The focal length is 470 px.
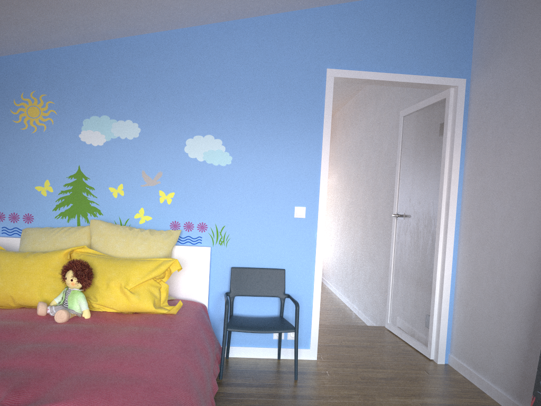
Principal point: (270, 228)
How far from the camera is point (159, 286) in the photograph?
2.78 metres

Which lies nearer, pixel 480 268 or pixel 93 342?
pixel 93 342

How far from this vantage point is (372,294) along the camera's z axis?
5.62 metres

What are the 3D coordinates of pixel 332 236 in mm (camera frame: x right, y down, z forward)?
(1087, 127, 8193)

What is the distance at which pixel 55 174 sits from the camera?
3287mm

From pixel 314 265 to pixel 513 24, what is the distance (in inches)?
79.4

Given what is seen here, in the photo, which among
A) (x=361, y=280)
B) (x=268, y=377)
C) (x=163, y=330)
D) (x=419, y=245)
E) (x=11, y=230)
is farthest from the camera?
(x=361, y=280)

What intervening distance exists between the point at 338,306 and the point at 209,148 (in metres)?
4.05

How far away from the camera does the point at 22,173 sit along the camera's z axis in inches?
129

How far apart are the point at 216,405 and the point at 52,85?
7.90 feet

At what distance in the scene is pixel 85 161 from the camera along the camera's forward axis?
3.30m

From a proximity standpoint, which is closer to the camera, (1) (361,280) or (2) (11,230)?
(2) (11,230)

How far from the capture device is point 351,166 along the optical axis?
707 centimetres

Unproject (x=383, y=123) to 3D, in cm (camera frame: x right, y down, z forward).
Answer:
(134, -124, 552)

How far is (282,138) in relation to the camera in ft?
11.1

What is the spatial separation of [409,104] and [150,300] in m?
3.33

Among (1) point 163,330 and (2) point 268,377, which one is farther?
(2) point 268,377

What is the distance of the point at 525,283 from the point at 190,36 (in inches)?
106

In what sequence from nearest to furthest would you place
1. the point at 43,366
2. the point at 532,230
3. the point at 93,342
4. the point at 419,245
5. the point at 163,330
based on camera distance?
the point at 43,366, the point at 93,342, the point at 163,330, the point at 532,230, the point at 419,245

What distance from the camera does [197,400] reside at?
1.95 metres

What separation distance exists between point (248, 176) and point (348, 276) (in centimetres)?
386

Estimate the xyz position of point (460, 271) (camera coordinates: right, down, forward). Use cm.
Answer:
(140, 32, 344)

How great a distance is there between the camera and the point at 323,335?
4129 millimetres
